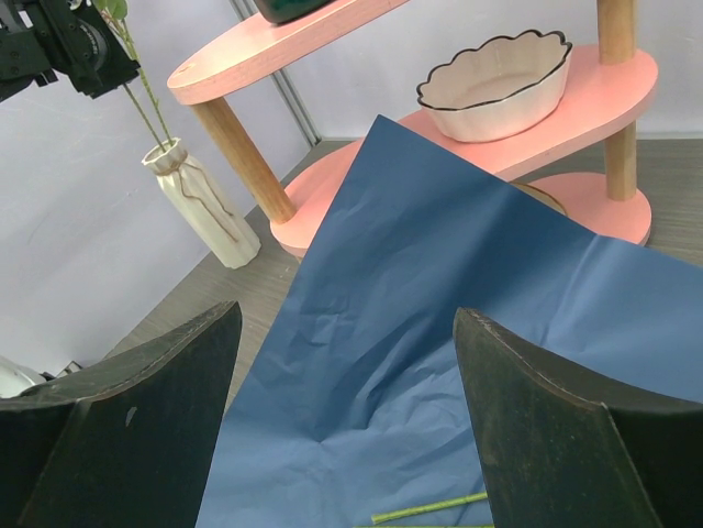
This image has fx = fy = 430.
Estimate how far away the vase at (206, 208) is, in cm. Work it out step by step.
Physical size ≈ 24.5 cm
Edges: (157, 147), (250, 261)
Size in the image = √((250 − 157)² + (261 − 147)²) = 147 px
Depth = focal length × physical size ÷ size in the image = 430 × 24.5 ÷ 147 = 71.7 cm
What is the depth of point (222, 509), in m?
0.447
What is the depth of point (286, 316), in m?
0.419
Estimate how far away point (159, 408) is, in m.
0.090
